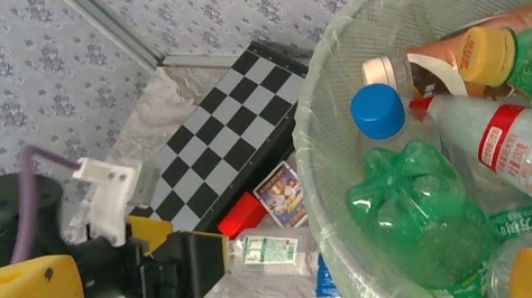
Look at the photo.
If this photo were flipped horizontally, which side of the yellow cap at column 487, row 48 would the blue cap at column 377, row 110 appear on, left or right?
right
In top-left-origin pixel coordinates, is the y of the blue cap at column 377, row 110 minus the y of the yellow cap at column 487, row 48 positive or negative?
positive
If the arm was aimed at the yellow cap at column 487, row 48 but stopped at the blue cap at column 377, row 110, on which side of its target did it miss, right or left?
left
